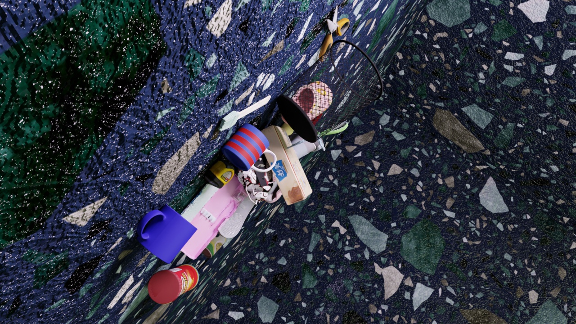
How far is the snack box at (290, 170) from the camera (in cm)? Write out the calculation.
Edge pixels: (268, 126), (300, 201)
Actual size across the view ≈ 22.2 cm
Size in pixels = √((300 − 268)² + (201 − 126)²) = 82 px
Focal length ≈ 410 px
Depth = focal length × actual size ÷ size in pixels = 410 × 22.2 ÷ 82 = 111.0 cm
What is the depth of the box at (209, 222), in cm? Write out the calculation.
Edge pixels: (238, 181), (181, 250)
Actual size across the view ≈ 22.3 cm
Size in pixels = √((238 − 181)² + (250 − 181)²) = 89 px
Depth = focal length × actual size ÷ size in pixels = 410 × 22.3 ÷ 89 = 102.7 cm
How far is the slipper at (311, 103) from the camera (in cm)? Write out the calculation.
Edge pixels: (303, 85), (325, 110)
Actual size across the view ≈ 9.5 cm
Size in pixels = √((325 − 303)² + (110 − 85)²) = 33 px
Depth = focal length × actual size ÷ size in pixels = 410 × 9.5 ÷ 33 = 118.0 cm
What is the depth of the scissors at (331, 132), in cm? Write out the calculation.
Edge pixels: (289, 147), (348, 123)
Actual size across the view ≈ 16.8 cm
Size in pixels = √((348 − 289)² + (147 − 123)²) = 64 px
Depth = focal length × actual size ÷ size in pixels = 410 × 16.8 ÷ 64 = 107.6 cm
